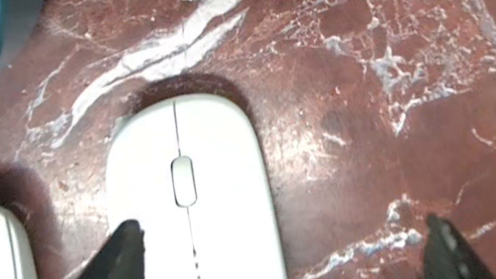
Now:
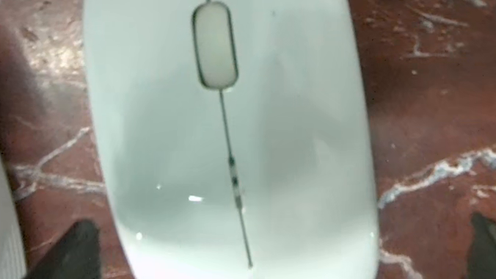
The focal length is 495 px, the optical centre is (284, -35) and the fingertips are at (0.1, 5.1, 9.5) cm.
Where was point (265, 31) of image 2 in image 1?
[214, 170]
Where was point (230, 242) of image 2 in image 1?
out of view
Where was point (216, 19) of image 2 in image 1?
[184, 165]
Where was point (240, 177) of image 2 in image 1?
[200, 262]
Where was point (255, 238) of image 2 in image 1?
out of view
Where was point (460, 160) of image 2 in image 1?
[345, 251]
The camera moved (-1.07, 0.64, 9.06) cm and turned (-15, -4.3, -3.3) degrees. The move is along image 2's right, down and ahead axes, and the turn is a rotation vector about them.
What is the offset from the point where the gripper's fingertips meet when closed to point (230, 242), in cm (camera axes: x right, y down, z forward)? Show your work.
Same point in image 1: out of view, so can't triangulate
Depth by eye: about 10.4 cm
Right of the camera: about -1.1 cm
Down from the camera: about 5.4 cm
From the fingertips = (right, down, depth) - fingertips = (-1.1, 5.4, 10.4) - (0.1, 5.1, 9.5) = (-1.2, 0.3, 0.9) cm
If I closed now, would that point be between the fingertips? maybe
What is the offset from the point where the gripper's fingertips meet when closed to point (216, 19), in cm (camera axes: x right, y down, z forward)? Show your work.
Same point in image 1: (184, 165)
Lens distortion: small
Without the rotation = (184, 165) rotated by (15, 4.3, 3.3) degrees = (221, 20)
Disparity in x = 221 - 216 = 5 px, too small to triangulate
Depth by eye: about 9.9 cm
Right of the camera = (x - centre x) * depth / focal length = (216 - 284) * 9.9 / 495 = -1.4 cm
Down from the camera = (y - centre y) * depth / focal length = (19 - (-35)) * 9.9 / 495 = 1.1 cm
From the fingertips = (right, down, depth) - fingertips = (-1.4, 1.1, 9.9) - (0.1, 5.1, 9.5) = (-1.5, -4.0, 0.4) cm
If I closed now, would that point be between the fingertips? no
